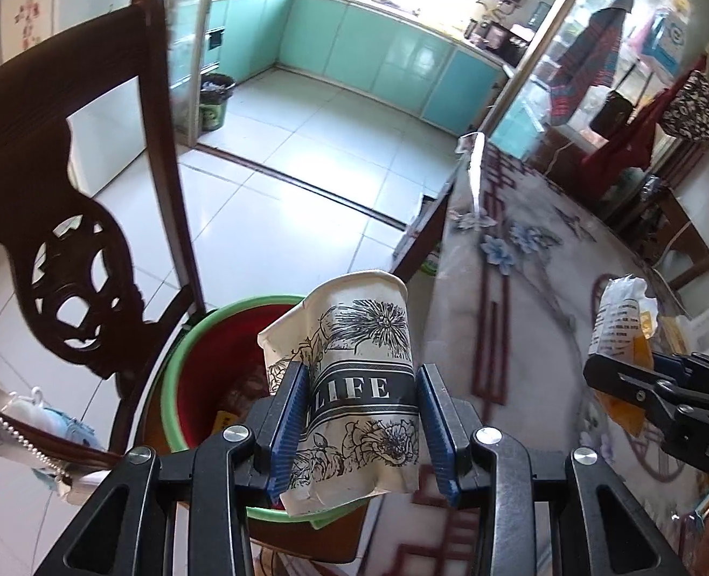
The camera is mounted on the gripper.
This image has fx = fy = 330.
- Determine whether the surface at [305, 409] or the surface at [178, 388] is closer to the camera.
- The surface at [305, 409].
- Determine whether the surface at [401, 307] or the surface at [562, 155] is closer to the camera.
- The surface at [401, 307].
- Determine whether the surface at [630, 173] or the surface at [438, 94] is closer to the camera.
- The surface at [630, 173].
